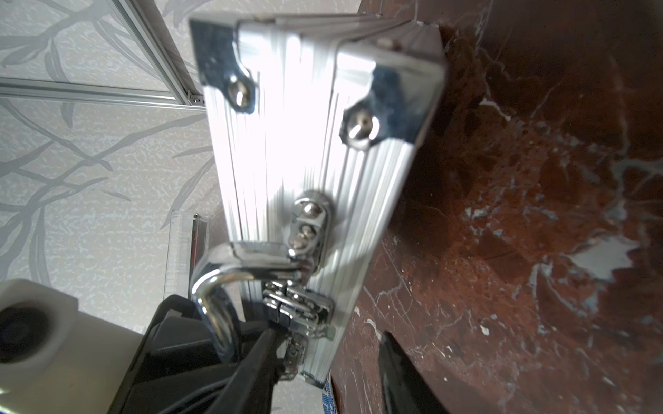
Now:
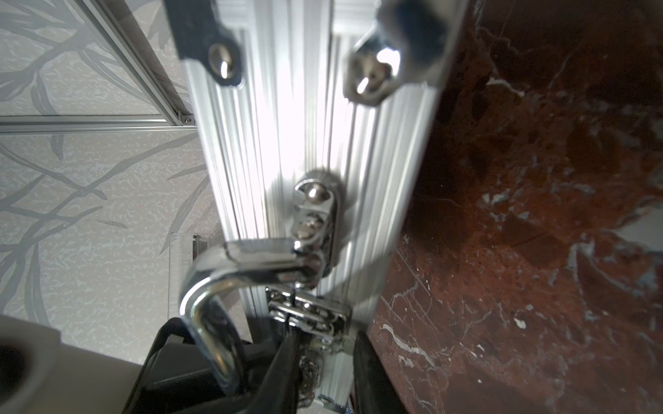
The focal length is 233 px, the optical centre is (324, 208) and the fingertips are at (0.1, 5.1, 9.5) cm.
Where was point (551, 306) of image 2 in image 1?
[512, 318]
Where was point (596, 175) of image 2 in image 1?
[560, 204]
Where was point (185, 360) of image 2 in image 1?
[185, 332]
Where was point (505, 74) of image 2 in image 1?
[496, 97]
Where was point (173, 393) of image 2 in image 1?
[174, 358]
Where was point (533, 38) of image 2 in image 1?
[523, 67]
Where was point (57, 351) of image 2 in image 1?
[75, 316]
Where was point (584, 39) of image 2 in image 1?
[565, 77]
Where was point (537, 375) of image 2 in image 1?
[494, 378]
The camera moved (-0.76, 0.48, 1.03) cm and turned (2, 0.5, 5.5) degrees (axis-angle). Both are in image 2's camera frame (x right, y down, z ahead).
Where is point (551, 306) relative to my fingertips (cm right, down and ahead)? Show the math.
In image 1: (512, 318)
Lens distortion: small
Without the rotation = (512, 318) rotated by (-2, -0.5, -5.5) degrees = (522, 309)
Parallax in x = 522 - 551 = -29 px
Pixels from centre = 522 - 324 = 198 px
Depth = (focal length * move right - pixels from centre * move ahead) / parallax = (233 * (-0.76) - 198 * 1.03) / (-29) = (-177.08 - 203.94) / (-29) = -381.02 / (-29) = 13.1 cm
Right of the camera ≈ 12.9 cm
Down from the camera ≈ 5.2 cm
From the fingertips = (right, down, depth) - fingertips = (12.9, 5.2, 13.1) - (0.1, 5.1, 9.5) = (12.8, 0.1, 3.6) cm
Would the fingertips close on that exact spot? no
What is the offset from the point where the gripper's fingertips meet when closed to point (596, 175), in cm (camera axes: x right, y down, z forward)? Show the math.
In image 1: (560, 204)
Lens distortion: small
Without the rotation = (560, 204) rotated by (-2, -0.5, -5.5) degrees = (554, 190)
Parallax in x = 554 - 596 = -42 px
Pixels from centre = 554 - 324 = 230 px
Depth = (focal length * move right - pixels from centre * move ahead) / parallax = (233 * (-0.76) - 230 * 1.03) / (-42) = (-177.08 - 236.9) / (-42) = -413.98 / (-42) = 9.9 cm
Right of the camera = (x - centre x) * depth / focal length = (596 - 324) * 9.9 / 233 = 11.6 cm
Down from the camera = (y - centre y) * depth / focal length = (175 - 208) * 9.9 / 233 = -1.4 cm
From the fingertips = (right, down, depth) - fingertips = (11.6, -1.4, 9.9) - (0.1, 5.1, 9.5) = (11.5, -6.5, 0.4) cm
Would the fingertips close on that exact spot? no
